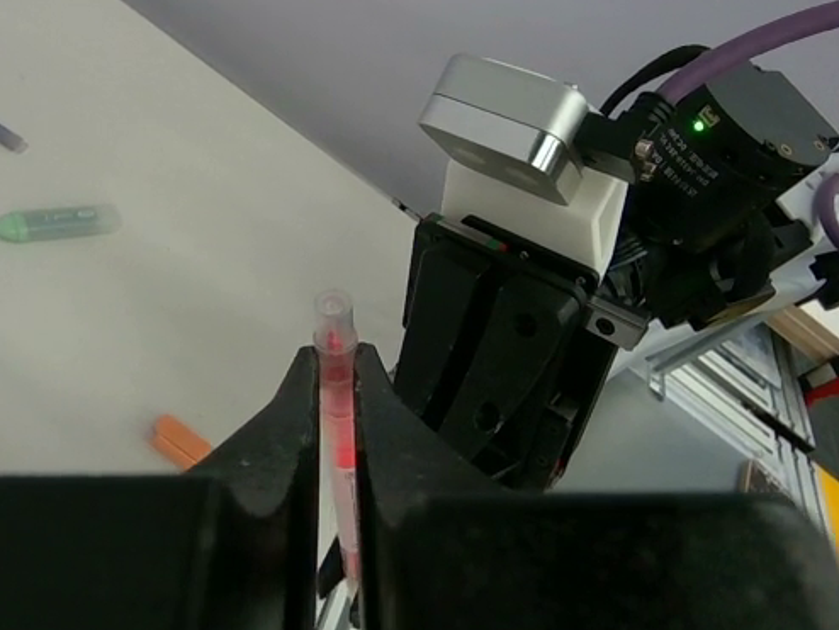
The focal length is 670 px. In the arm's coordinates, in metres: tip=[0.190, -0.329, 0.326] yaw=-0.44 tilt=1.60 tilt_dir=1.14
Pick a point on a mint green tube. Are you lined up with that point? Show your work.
Mint green tube: pixel (63, 223)
Going straight down, the gripper lands at: (334, 361)
Gap right in the picture ~ -0.076 m
Gap up in the picture ~ 0.279 m
Picture right, in the arm's axes = (cos(yaw), sin(yaw)) = (cos(-0.44), sin(-0.44)) = (0.905, -0.426)
Picture up, in the arm's axes = (-sin(yaw), cos(yaw)) = (0.426, 0.905)
Move = gap right * picture right + gap up * picture up = -0.076 * (0.905, -0.426) + 0.279 * (0.426, 0.905) = (0.050, 0.285) m
Target = tip + move = (0.190, -0.329) + (0.050, 0.285) = (0.240, -0.044) m
Distance to move = sqrt(0.050**2 + 0.285**2) = 0.289 m
Lined up (within 0.02 m)? 0.289 >= 0.02, so no
